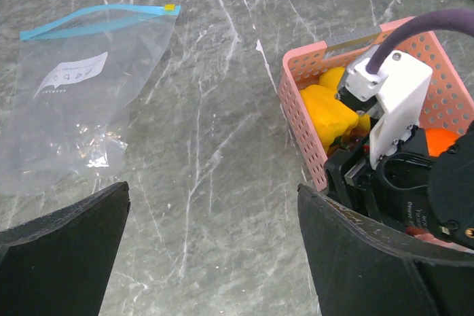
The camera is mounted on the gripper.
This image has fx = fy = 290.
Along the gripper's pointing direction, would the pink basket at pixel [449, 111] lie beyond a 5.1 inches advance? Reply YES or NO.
YES.
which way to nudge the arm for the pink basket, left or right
Right.
